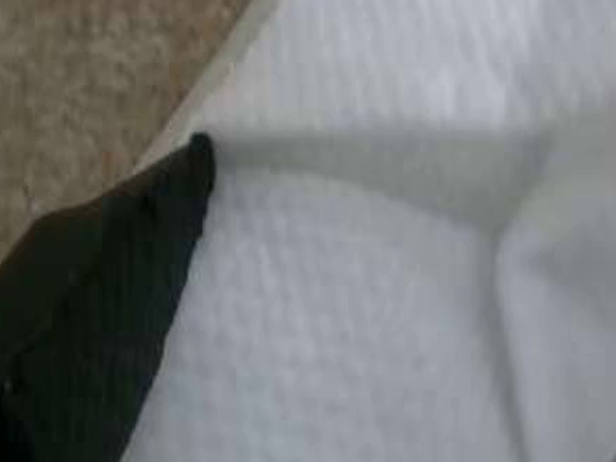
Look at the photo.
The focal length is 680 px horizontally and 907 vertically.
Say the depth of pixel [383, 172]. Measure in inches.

5.3

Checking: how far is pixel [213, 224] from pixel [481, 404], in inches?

2.2

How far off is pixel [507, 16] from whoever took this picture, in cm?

13.3

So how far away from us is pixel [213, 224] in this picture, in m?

0.136

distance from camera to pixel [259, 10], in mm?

142

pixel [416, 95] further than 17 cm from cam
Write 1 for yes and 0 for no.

0

